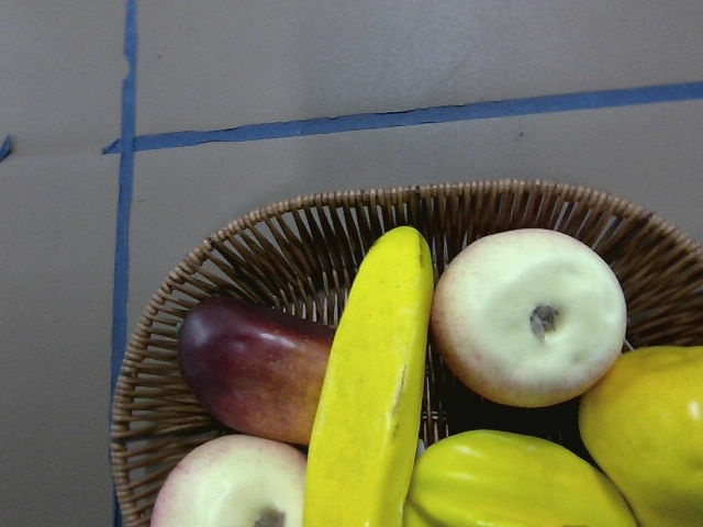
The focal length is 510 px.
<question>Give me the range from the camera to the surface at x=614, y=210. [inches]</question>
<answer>Somewhere near 9.2 inches.</answer>
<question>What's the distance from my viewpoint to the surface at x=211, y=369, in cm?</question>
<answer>23.7 centimetres, roughly.</answer>
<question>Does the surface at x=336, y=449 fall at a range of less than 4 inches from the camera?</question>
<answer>No</answer>
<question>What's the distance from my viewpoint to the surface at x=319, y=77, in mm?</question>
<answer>The camera is 313 millimetres from the surface at x=319, y=77.</answer>
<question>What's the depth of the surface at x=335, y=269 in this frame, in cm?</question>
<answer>I'd estimate 28.1 centimetres.</answer>
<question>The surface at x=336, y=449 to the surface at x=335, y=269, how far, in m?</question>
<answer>I get 0.114 metres.</answer>
